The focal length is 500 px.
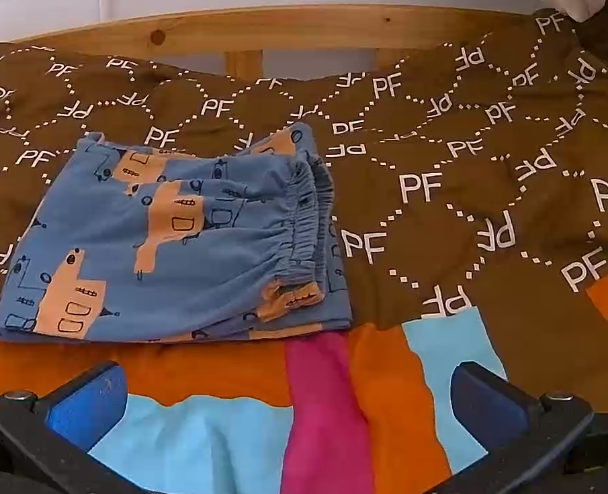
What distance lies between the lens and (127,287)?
30.6 cm

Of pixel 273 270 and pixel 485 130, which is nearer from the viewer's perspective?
pixel 273 270

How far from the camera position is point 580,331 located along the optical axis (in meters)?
0.255

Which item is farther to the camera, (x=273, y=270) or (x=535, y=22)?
(x=535, y=22)

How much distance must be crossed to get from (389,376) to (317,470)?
66 millimetres

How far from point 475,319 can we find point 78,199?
0.292m

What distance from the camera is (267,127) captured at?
53.1 cm

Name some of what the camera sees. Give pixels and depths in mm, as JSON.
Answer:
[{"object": "striped sheet", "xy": [322, 427], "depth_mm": 218}]

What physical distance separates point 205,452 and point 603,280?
0.256 meters

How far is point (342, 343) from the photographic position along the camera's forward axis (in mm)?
283

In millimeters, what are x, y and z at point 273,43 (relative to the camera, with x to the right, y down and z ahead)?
(-37, -250, 582)

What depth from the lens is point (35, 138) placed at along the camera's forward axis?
0.437 metres

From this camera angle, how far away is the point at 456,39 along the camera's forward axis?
567 mm

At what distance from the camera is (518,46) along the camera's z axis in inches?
17.75

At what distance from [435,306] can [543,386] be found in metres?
0.091

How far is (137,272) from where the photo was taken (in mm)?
310

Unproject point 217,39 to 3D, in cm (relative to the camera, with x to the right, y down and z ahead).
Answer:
(-10.6, -25.7, 57.8)

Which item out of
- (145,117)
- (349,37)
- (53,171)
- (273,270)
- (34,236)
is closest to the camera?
(273,270)
